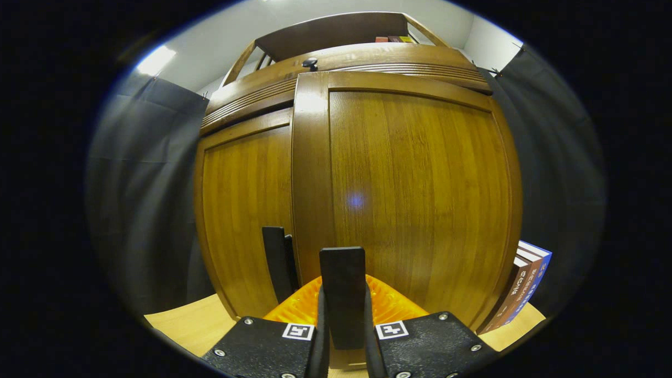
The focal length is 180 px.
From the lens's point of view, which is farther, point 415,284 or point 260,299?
point 260,299

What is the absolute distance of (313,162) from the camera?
153mm

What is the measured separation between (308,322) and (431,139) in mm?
194

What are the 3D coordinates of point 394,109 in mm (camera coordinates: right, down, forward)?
(58, -90, 153)

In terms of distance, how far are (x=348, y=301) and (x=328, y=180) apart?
109 mm

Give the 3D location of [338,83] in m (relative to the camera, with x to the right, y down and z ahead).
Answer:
(0.002, -0.127, 0.155)

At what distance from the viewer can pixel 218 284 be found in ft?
0.876

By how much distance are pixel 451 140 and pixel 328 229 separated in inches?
6.31

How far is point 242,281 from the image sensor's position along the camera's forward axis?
0.254 meters

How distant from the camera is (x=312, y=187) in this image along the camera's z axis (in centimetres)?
15.1

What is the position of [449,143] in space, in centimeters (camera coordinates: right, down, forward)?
(11.5, -5.5, 14.8)

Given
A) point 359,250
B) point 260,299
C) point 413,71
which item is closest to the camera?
point 359,250

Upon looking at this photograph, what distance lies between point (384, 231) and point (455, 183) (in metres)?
0.090

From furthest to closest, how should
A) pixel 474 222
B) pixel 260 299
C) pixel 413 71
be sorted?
pixel 260 299 → pixel 413 71 → pixel 474 222

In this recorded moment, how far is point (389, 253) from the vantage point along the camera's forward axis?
14.7 centimetres

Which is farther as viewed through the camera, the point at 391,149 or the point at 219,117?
the point at 219,117

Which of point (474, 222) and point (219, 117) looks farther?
point (219, 117)

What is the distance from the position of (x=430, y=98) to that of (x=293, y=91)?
0.201m

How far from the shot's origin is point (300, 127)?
0.156 m

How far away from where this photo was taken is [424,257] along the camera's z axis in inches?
5.68

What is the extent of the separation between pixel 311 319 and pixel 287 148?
0.755ft

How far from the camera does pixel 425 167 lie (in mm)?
149

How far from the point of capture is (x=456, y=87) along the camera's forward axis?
14.6 cm
